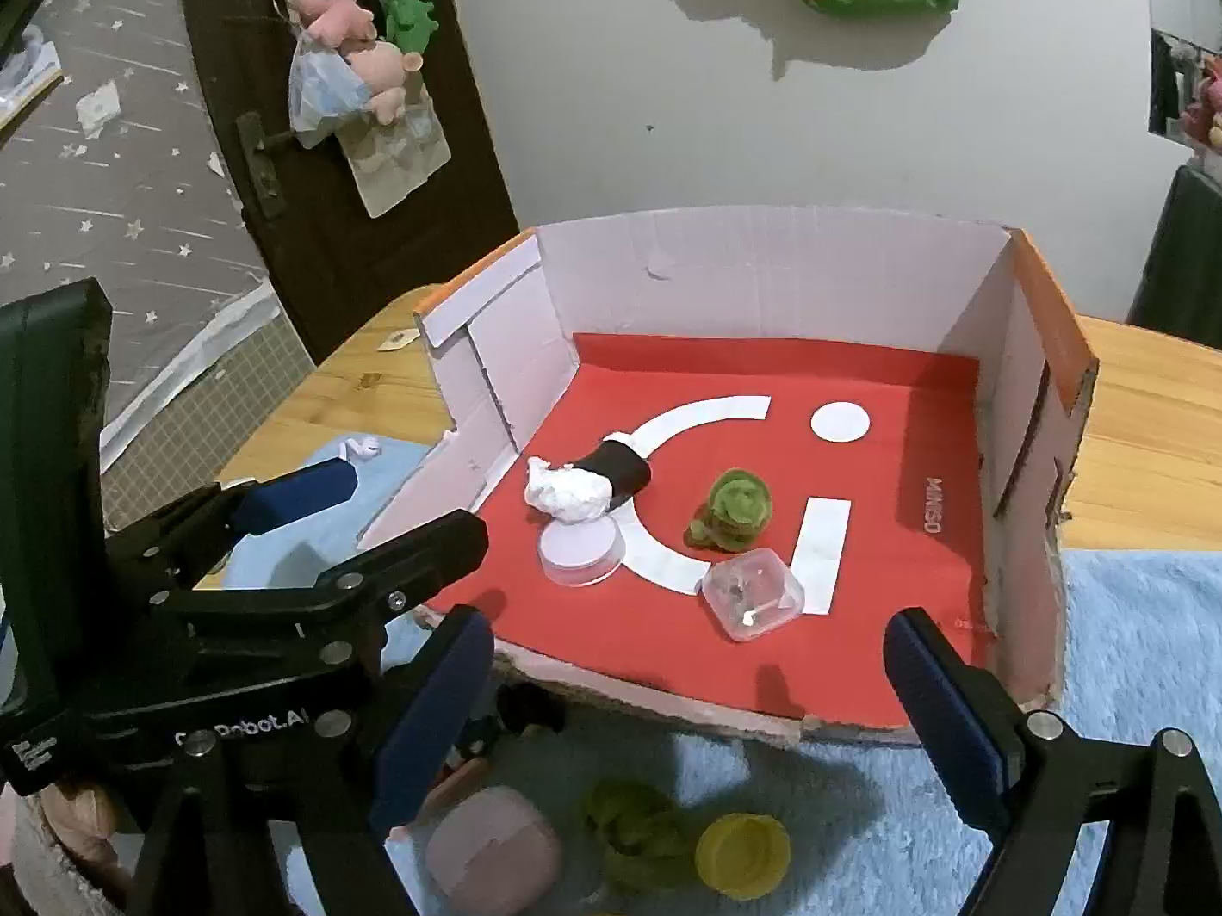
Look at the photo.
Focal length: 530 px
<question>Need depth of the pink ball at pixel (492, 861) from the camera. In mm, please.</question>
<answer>About 134 millimetres.</answer>
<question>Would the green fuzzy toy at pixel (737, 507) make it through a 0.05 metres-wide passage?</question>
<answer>Yes.</answer>
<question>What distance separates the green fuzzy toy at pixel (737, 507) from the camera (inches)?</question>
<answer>About 8.5 inches.</answer>
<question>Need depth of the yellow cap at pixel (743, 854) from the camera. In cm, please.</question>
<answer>About 13.4 centimetres.</answer>
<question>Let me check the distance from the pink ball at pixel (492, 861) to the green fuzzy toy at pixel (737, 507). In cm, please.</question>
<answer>About 16.7 centimetres.</answer>
